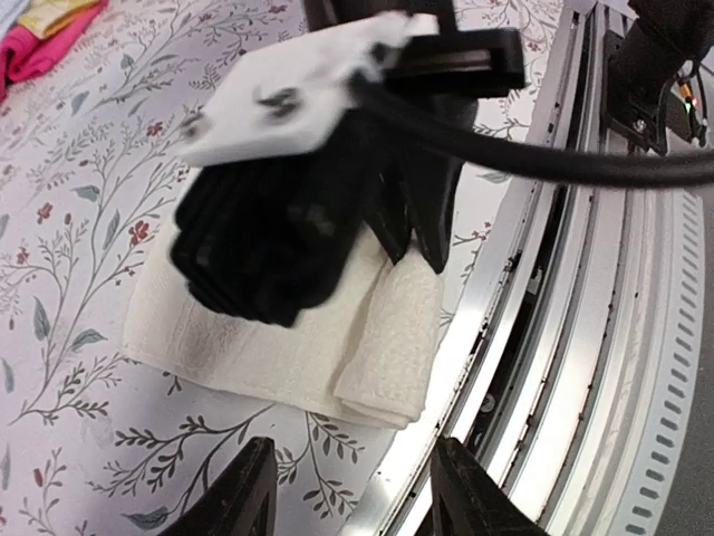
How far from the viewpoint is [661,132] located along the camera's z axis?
251 mm

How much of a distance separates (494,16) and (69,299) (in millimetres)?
446

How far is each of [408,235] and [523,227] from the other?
4.29 inches

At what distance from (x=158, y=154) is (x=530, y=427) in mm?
282

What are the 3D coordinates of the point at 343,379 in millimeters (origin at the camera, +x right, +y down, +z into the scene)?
(-4, 49, 155)

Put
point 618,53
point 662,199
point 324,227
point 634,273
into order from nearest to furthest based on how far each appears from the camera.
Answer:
point 324,227
point 634,273
point 662,199
point 618,53

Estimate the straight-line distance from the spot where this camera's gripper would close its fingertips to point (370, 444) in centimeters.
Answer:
7.8

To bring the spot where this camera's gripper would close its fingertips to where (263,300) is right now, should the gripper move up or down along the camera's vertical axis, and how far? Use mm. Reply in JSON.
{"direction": "up", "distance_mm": 45}

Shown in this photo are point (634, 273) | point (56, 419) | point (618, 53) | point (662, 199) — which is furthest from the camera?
point (618, 53)

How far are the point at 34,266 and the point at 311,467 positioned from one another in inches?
8.70

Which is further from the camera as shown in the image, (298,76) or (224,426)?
(224,426)

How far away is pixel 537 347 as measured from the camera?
184 millimetres

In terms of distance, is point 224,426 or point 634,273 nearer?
point 224,426

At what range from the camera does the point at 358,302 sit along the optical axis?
7.54 inches

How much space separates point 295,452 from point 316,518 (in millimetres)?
34

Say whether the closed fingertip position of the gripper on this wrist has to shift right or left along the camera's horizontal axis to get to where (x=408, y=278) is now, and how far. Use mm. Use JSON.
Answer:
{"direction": "right", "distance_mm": 23}

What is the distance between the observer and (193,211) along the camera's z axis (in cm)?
6.1

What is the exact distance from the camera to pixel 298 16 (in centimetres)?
30.4

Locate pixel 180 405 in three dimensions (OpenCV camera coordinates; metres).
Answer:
(-0.086, 0.071, 0.167)

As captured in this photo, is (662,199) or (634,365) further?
(662,199)

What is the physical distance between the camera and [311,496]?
15.2 cm

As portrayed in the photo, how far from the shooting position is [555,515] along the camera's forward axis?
145 mm

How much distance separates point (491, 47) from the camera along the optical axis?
0.284ft

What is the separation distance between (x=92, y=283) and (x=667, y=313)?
364 mm

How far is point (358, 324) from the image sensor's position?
18.7cm

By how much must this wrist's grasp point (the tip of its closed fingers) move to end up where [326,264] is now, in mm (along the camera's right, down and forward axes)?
(-5, -52, -28)

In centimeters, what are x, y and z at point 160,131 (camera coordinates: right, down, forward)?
(-14.1, -9.6, 24.1)
